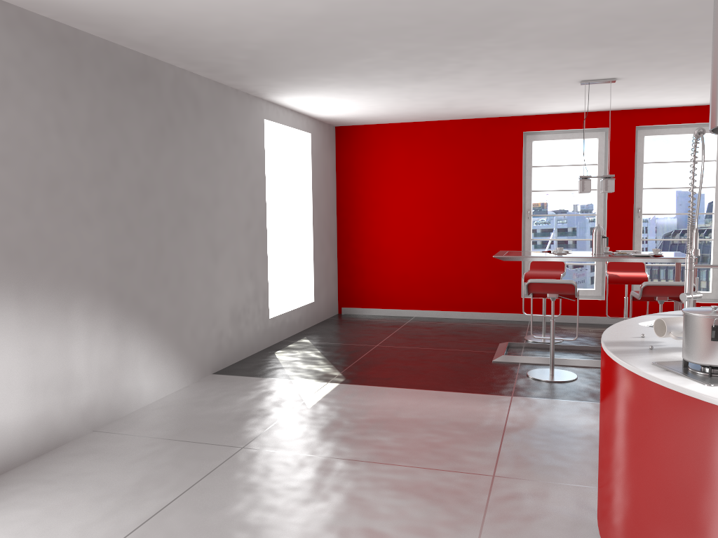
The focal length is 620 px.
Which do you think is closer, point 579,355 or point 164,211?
point 164,211

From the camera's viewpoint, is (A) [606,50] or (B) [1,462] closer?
(B) [1,462]

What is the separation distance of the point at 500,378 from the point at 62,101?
12.7ft

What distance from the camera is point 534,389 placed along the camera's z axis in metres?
4.95

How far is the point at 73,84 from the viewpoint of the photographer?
12.8 feet

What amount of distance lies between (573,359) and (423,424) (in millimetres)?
2196

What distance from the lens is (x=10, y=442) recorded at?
138 inches

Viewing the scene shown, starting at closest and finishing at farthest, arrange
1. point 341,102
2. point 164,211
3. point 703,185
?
point 164,211 → point 341,102 → point 703,185

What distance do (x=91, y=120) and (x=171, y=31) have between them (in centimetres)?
78

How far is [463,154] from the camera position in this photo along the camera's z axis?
8043mm

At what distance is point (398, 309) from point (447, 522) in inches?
224

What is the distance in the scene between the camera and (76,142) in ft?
12.9

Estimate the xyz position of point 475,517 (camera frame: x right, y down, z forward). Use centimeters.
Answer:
(54, 116, 289)

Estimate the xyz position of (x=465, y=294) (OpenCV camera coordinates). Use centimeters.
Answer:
(140, 34, 820)

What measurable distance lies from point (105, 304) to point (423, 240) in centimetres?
488

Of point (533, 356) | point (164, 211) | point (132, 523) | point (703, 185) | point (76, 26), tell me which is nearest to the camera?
point (132, 523)

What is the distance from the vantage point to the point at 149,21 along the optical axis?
3799 millimetres

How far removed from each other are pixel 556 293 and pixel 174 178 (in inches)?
127

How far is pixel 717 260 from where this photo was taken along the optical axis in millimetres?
7376

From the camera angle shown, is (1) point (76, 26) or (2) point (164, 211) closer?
(1) point (76, 26)

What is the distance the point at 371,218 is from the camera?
27.9ft

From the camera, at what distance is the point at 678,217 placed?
7471 millimetres

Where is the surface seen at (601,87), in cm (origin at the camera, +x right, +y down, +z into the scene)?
(237, -177, 607)
